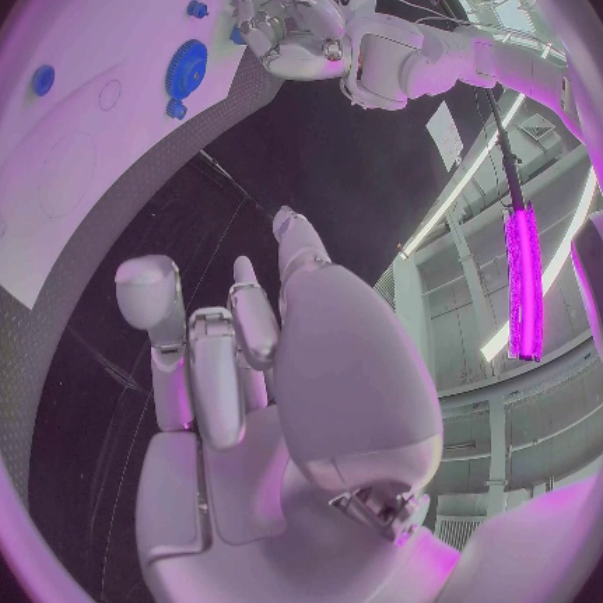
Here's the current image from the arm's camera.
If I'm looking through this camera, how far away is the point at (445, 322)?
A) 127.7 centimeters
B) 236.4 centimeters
B
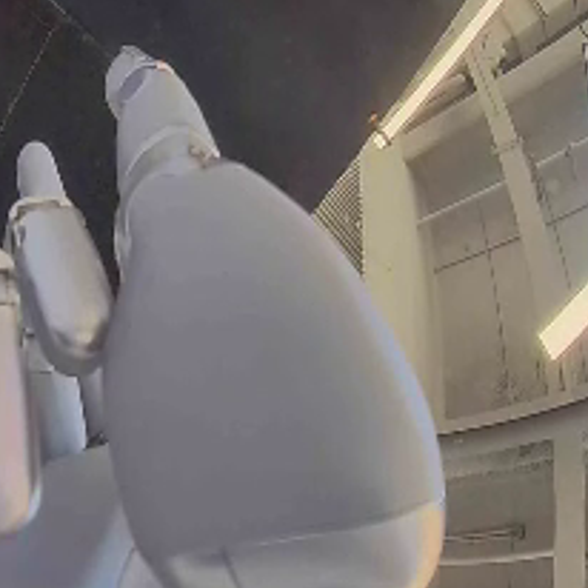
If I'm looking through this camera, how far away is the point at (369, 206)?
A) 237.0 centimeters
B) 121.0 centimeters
A
